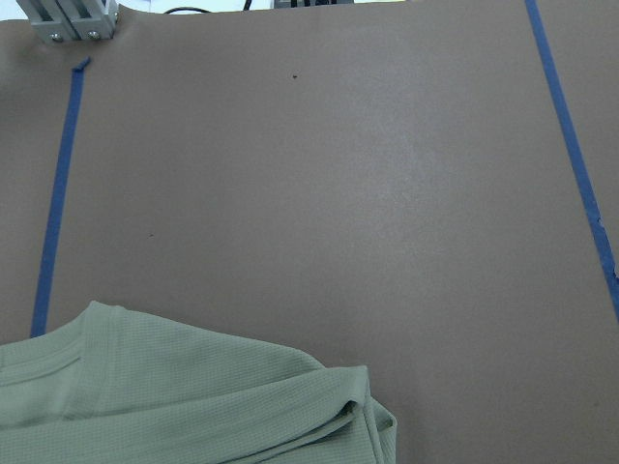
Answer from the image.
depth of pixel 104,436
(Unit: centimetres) 27.5 cm.
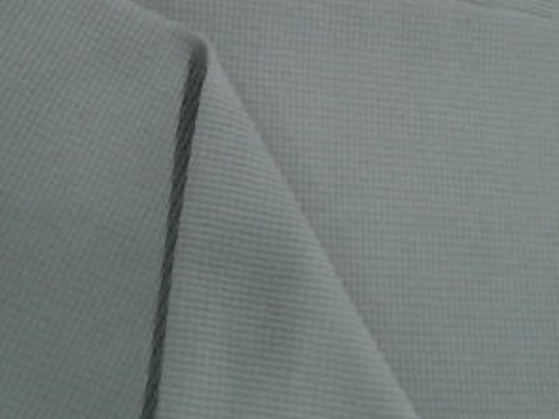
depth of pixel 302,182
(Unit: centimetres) 25.2 cm.
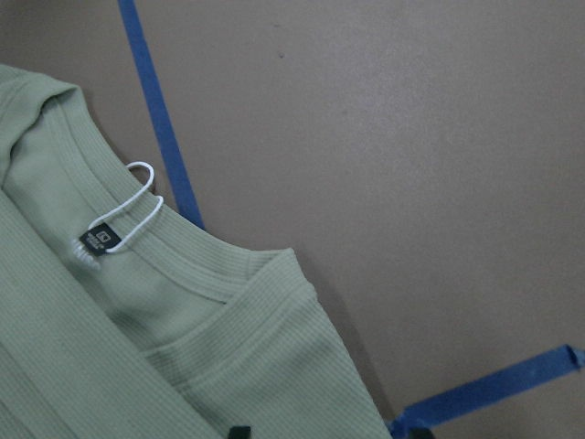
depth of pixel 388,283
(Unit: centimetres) 17.9 cm.
